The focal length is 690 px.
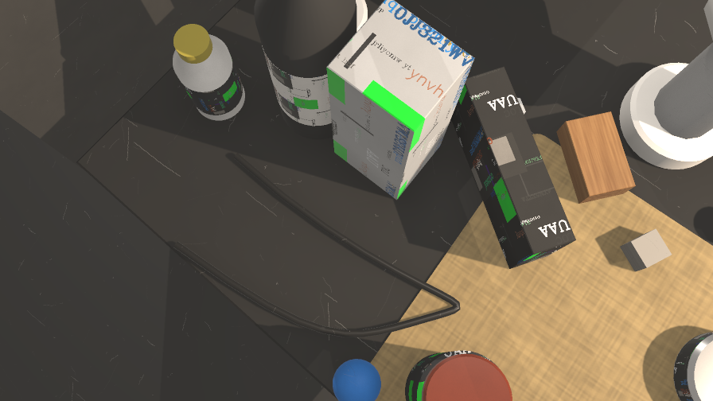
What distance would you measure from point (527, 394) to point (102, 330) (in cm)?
92.5

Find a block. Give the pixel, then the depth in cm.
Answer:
[595, 157], 64.0 cm

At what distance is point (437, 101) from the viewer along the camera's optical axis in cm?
47.4

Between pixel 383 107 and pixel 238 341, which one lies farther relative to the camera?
pixel 238 341

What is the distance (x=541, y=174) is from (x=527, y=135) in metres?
0.036

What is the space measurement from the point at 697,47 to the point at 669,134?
0.124 metres

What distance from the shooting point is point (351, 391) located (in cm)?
58.1

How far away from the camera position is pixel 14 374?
1272mm

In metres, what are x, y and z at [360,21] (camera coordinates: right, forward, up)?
(0.004, 0.670, 0.175)

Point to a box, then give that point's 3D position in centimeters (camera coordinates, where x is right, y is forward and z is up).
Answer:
(509, 170), at (12.9, 57.7, 2.5)

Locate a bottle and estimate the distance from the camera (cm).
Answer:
(207, 72), 59.0 cm

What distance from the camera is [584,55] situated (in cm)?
70.1

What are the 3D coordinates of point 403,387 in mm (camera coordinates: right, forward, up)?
(43, 622, -170)

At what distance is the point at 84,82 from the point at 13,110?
87 mm

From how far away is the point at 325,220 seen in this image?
0.660 m

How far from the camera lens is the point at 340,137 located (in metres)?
0.613

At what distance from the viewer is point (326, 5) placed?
469mm

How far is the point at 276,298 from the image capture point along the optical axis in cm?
64.2

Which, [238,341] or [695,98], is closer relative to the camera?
[695,98]
